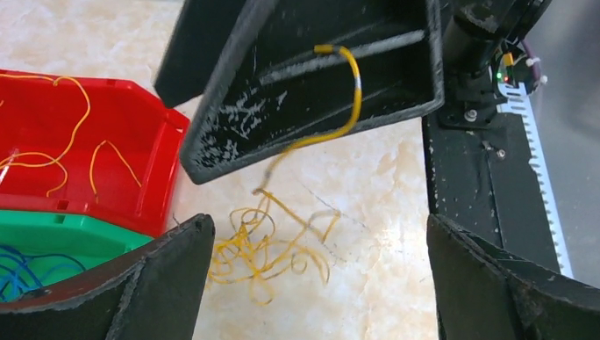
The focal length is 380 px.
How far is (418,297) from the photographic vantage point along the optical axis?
13.12 inches

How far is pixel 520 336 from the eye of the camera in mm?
75

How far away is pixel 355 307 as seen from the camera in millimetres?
327

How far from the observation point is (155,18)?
468 mm

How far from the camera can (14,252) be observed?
0.316 m

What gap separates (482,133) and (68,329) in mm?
428

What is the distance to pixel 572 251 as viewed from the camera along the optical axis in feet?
1.161

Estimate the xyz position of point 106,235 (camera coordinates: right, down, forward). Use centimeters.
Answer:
(-14.0, 4.8, 28.0)

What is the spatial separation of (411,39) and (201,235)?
0.092m

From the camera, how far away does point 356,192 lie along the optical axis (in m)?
0.377

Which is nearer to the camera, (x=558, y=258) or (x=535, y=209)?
(x=558, y=258)

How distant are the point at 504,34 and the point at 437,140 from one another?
4.74 inches

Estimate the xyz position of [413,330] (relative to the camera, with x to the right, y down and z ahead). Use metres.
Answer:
(0.099, 0.139, 0.321)

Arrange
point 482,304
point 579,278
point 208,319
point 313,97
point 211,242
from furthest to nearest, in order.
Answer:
point 579,278 → point 208,319 → point 211,242 → point 313,97 → point 482,304

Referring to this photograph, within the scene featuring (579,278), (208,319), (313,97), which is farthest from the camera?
(579,278)

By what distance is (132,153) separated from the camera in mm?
381

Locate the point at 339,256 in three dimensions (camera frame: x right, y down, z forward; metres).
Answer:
(0.037, 0.080, 0.347)

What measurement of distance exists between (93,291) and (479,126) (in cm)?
41.6

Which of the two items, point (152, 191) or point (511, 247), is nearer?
point (152, 191)

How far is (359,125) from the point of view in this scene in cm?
11.5

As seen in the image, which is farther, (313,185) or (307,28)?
(313,185)

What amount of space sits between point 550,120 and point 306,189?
300 millimetres

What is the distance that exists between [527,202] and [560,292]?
1.162ft
